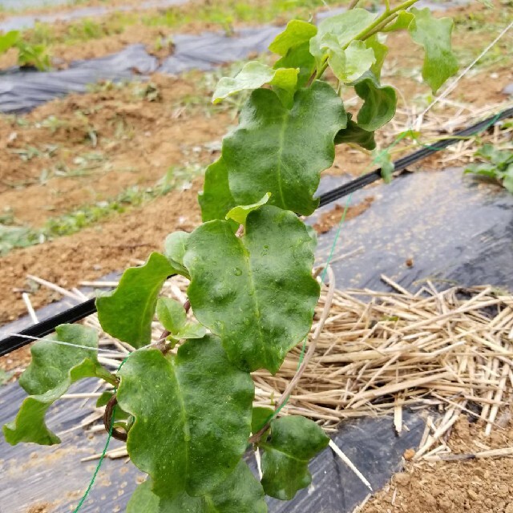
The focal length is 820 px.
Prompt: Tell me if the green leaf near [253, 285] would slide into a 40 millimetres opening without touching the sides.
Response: No

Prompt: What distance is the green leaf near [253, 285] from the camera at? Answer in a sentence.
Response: Measured from the camera, the green leaf near [253, 285] is 643 millimetres away.

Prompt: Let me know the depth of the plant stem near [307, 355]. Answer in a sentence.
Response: The depth of the plant stem near [307, 355] is 873 millimetres.

